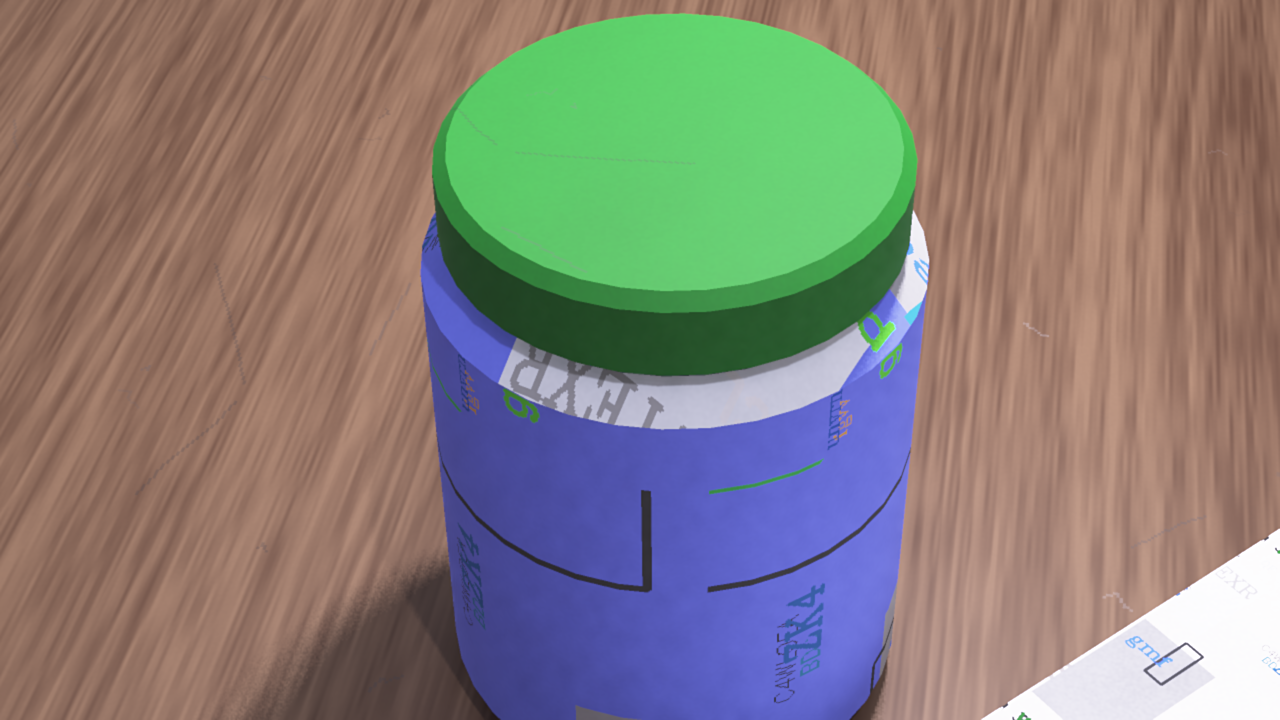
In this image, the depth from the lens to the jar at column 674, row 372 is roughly 29.5cm.
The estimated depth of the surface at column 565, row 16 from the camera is 52.0cm.
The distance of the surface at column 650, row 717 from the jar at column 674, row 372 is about 6.9cm.
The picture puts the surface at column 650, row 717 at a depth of 34.0cm.
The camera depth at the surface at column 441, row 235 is 31.0cm.
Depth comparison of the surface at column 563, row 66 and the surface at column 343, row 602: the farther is the surface at column 343, row 602.
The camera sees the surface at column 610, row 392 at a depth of 29.9cm.
